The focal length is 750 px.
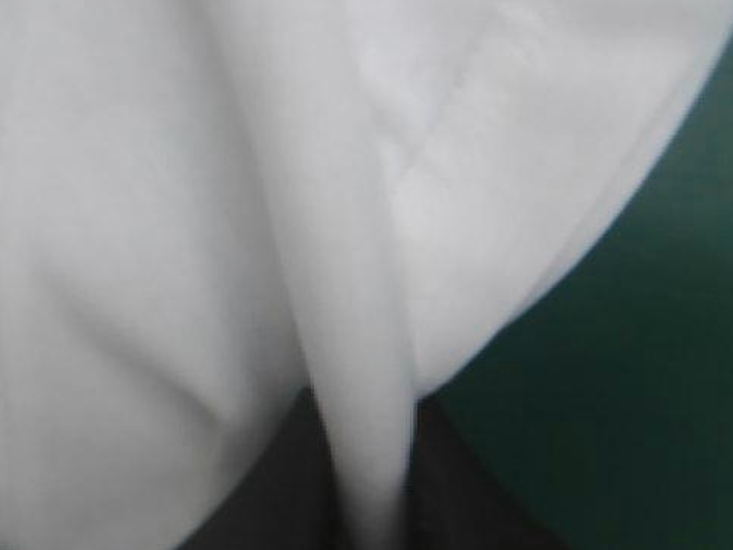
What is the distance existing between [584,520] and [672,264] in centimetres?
4.4

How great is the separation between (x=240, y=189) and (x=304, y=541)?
47mm

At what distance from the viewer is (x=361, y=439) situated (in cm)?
9.9

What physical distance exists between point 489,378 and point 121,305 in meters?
0.054

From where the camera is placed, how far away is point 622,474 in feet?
0.375

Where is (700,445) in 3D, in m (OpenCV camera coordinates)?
(0.048, 0.024, 0.111)

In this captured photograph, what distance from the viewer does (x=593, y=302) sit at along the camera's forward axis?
0.339ft

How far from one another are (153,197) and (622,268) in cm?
6.4

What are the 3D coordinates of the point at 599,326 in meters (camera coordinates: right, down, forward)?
(0.032, 0.007, 0.105)

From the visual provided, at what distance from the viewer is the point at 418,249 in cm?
10.1

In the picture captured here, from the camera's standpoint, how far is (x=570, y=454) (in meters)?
0.114

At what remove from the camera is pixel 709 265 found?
3.92 inches

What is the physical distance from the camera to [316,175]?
0.304ft

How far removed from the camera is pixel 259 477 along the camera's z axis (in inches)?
3.54

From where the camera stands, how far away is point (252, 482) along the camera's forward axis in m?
0.089

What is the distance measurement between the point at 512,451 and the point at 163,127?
69 mm

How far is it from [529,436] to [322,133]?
0.055 m

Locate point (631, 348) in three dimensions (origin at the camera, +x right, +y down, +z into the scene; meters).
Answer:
(0.036, 0.010, 0.105)
